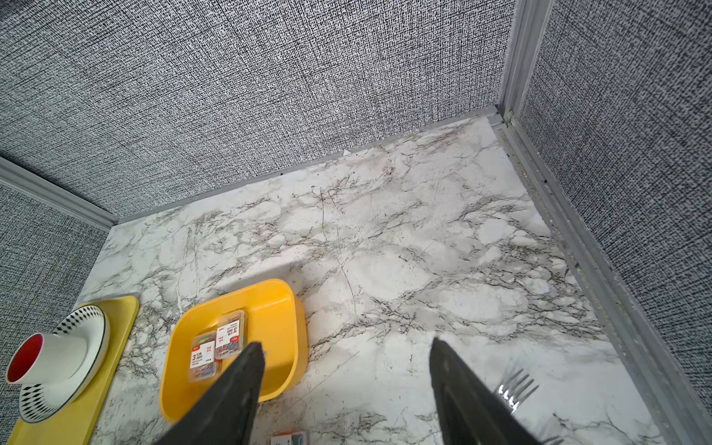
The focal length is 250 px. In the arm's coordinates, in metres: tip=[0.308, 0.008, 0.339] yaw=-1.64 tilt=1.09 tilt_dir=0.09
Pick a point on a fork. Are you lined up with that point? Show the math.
Fork: pixel (510, 393)
Going straight down, the gripper lands at: (414, 390)
Error right in the picture ≈ 0.121 m
Error up in the picture ≈ -0.005 m
Picture right, in the arm's axes = (cos(yaw), sin(yaw)) = (cos(-1.64), sin(-1.64)) = (-0.069, -0.998)
Picture up, in the arm's axes = (-sin(yaw), cos(yaw)) = (0.998, -0.069)
Move = error right × picture right + error up × picture up = 0.121 × (-0.069, -0.998) + (-0.005) × (0.998, -0.069) = (-0.013, -0.120) m
Target = tip + move = (0.308, 0.008) + (-0.013, -0.120) = (0.295, -0.112) m
Distance to move = √((-0.013)² + (-0.120)²) = 0.121 m
Lined up (within 0.02 m)? 0.121 ≥ 0.02, so no
